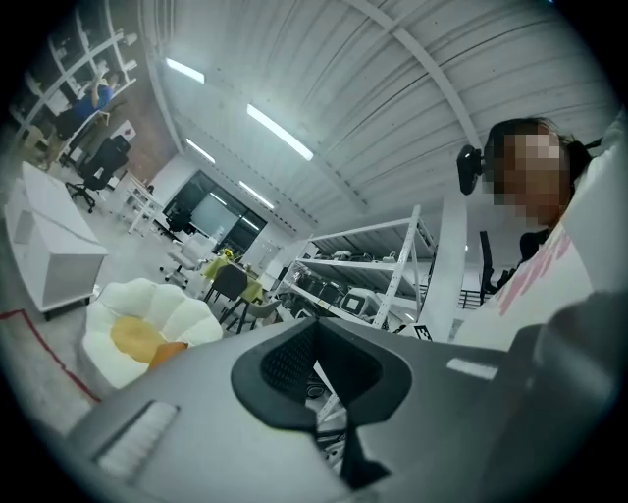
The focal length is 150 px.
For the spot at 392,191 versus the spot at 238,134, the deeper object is the spot at 238,134.
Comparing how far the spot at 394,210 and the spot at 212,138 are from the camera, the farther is the spot at 212,138.
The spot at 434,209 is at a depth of 1.90 m.
